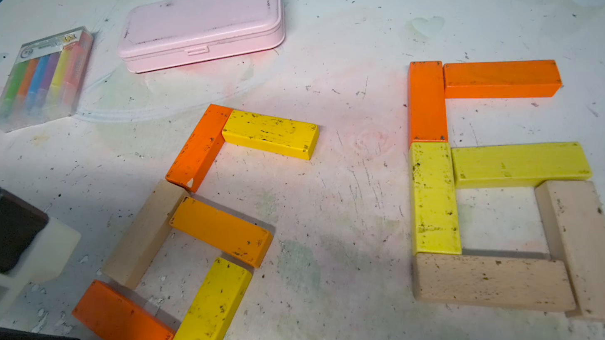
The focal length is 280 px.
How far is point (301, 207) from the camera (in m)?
0.245
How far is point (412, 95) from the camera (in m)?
0.255
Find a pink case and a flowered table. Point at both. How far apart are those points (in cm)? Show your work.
Pink case: pixel (203, 25), depth ~ 32.4 cm
Flowered table: pixel (351, 229), depth ~ 22.9 cm
Gap across the image ~ 26.1 cm
Depth gap = 32.4 - 22.9 = 9.5 cm
Distance = sqrt(gap across the image**2 + depth gap**2) = sqrt(26.1**2 + 9.5**2) = 27.8 cm
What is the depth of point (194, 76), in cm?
33.9
